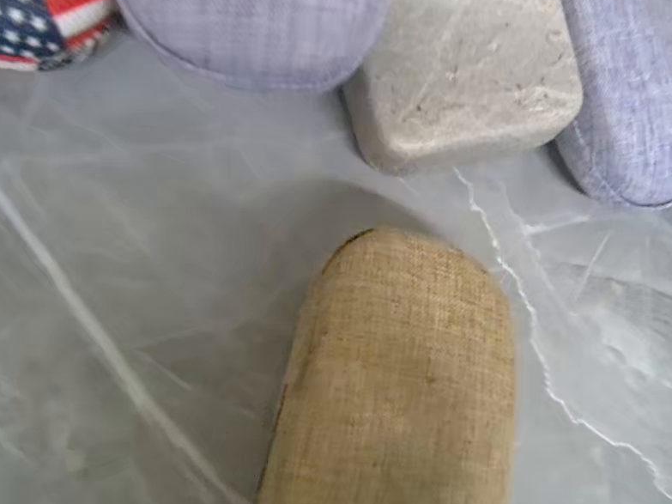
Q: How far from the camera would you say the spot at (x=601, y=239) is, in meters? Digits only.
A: 0.200
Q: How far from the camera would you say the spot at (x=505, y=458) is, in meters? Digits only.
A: 0.140
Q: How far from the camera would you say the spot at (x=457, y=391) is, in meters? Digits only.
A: 0.137
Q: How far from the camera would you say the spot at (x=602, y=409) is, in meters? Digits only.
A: 0.184
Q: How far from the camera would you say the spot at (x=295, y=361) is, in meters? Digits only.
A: 0.138
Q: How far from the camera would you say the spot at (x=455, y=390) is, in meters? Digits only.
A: 0.136
